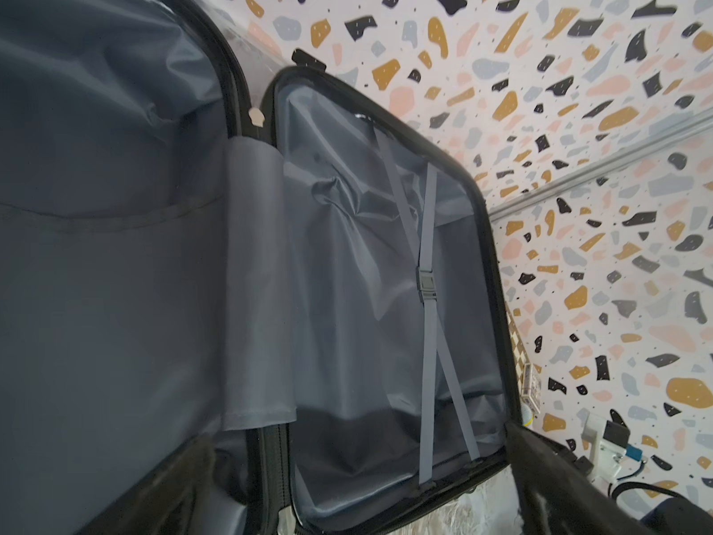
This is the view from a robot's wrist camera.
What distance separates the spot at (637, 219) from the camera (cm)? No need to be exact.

67

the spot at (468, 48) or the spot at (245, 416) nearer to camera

spot at (245, 416)

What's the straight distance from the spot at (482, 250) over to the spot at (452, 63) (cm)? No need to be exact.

29

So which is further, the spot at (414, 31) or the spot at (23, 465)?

spot at (414, 31)

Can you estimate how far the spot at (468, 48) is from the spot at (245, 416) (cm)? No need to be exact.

55

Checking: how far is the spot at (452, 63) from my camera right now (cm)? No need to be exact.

49

